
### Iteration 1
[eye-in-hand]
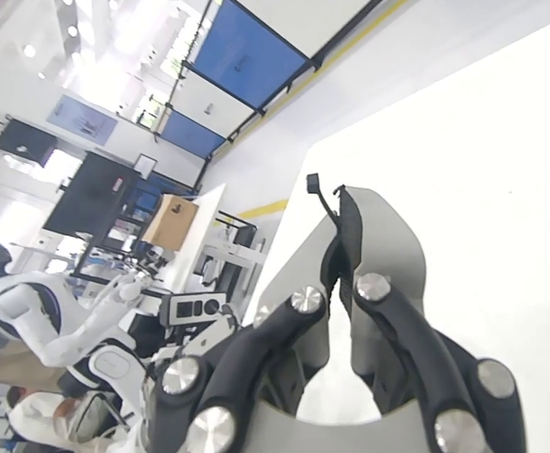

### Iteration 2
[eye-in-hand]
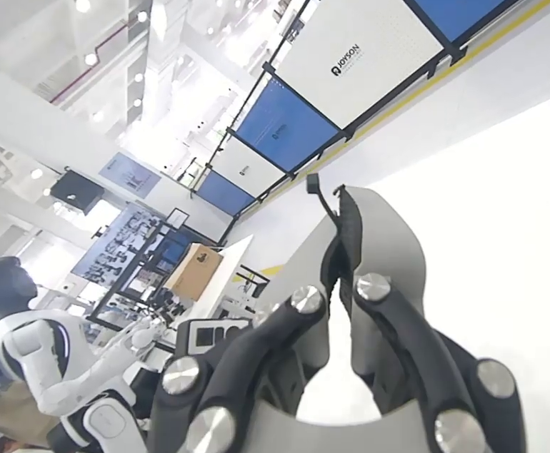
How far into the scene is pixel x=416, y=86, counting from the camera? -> The camera is 2.4 m from pixel x=416, y=86.
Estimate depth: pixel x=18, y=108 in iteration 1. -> Looks like 5.0 m.
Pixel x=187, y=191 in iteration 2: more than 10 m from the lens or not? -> No
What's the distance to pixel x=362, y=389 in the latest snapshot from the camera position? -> Somewhere near 0.4 m.
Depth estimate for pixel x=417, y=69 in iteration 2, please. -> Depth: 2.3 m.
